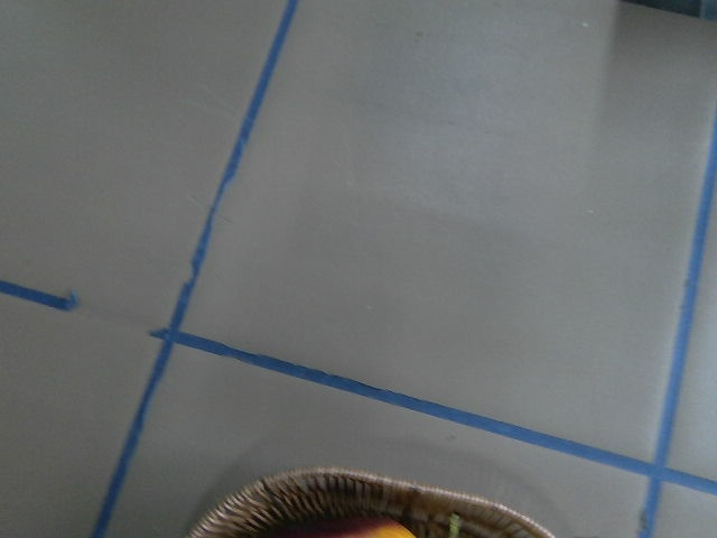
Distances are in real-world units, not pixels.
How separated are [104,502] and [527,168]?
0.441 m

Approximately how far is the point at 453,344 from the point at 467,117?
0.659 feet

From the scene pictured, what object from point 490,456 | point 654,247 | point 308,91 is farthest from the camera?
point 308,91

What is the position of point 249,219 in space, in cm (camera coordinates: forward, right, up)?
(44.8, -9.6, 4.2)

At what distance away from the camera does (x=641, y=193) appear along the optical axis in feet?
1.448

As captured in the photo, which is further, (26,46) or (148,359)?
(26,46)

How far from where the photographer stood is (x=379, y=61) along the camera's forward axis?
1.554 feet

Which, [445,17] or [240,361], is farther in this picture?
[445,17]

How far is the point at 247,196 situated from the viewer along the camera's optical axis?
0.452 metres

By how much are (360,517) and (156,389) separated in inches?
7.53

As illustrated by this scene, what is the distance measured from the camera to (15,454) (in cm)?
41.5

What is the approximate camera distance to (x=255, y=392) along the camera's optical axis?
419 millimetres

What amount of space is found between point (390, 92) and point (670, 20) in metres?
0.267

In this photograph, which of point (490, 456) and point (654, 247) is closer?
point (490, 456)

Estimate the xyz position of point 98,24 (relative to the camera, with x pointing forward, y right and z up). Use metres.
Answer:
(0.491, -0.249, 0.231)

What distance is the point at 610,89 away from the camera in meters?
0.461

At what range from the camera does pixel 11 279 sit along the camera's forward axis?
444 millimetres

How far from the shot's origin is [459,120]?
46.0 cm

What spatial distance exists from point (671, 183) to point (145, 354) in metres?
0.467

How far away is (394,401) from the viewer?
0.413m

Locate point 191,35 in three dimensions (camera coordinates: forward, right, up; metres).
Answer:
(0.485, -0.158, 0.217)

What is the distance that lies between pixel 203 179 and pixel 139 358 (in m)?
0.161

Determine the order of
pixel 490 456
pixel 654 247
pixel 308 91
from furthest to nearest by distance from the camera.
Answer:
1. pixel 308 91
2. pixel 654 247
3. pixel 490 456
